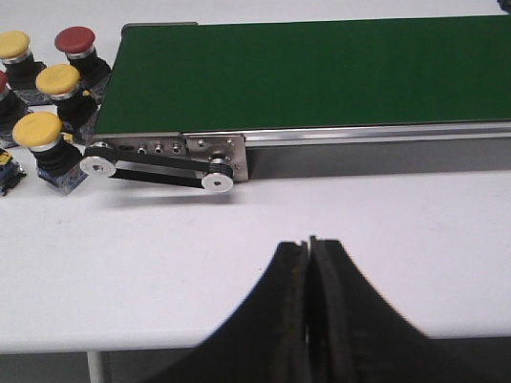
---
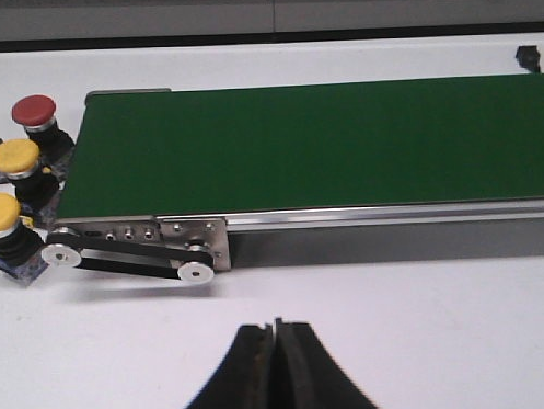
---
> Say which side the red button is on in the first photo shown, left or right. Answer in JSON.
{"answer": "left"}
